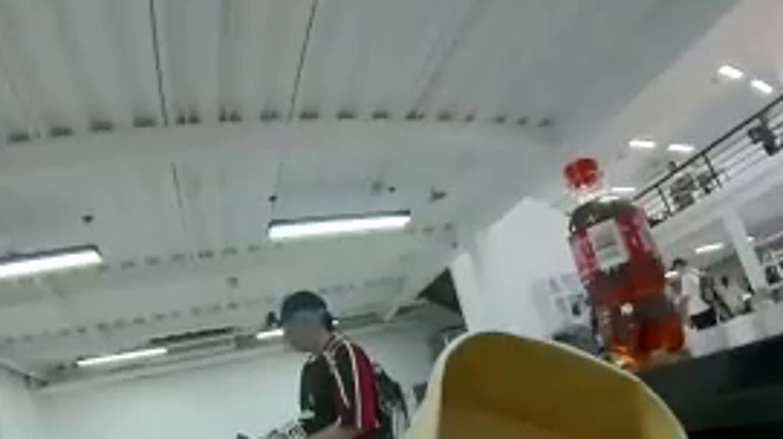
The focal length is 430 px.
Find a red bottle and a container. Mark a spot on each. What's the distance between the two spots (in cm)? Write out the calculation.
Red bottle: pixel (619, 275), depth ≈ 29.4 cm
Container: pixel (570, 431), depth ≈ 17.5 cm
Gap in the image plane ≈ 10.4 cm
Depth gap = 29.4 - 17.5 = 11.9 cm
Distance = sqrt(gap in the image plane^2 + depth gap^2) = sqrt(10.4^2 + 11.9^2) = 15.8 cm
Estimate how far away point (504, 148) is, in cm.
316.4
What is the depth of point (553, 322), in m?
4.974
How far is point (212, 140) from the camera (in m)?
2.250
